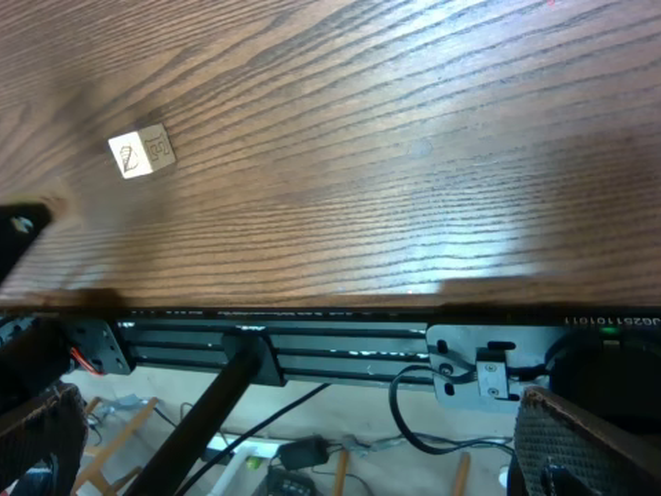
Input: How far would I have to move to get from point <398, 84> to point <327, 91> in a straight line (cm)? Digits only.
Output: 4.4
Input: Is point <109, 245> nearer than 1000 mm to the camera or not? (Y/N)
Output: Y
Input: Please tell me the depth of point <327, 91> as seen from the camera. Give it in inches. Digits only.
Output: 10.9
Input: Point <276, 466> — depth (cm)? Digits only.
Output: 192.9
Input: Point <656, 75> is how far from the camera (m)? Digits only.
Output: 0.220
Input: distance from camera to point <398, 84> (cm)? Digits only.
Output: 26.0
